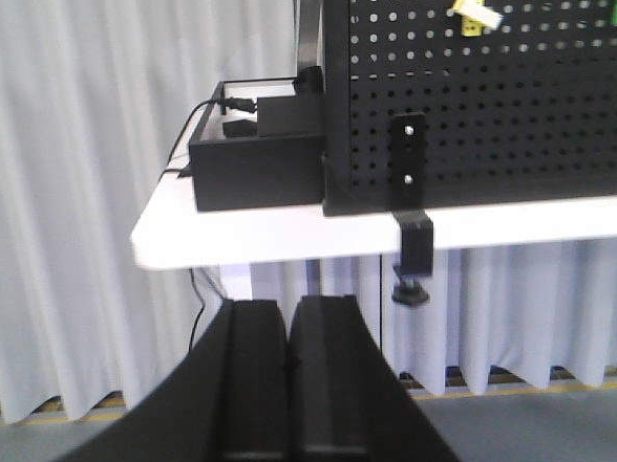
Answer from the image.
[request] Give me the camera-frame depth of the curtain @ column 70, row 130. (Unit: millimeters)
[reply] about 1130 mm
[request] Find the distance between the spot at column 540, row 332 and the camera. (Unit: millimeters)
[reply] about 1415 mm
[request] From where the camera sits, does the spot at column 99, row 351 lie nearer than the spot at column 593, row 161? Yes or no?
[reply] no
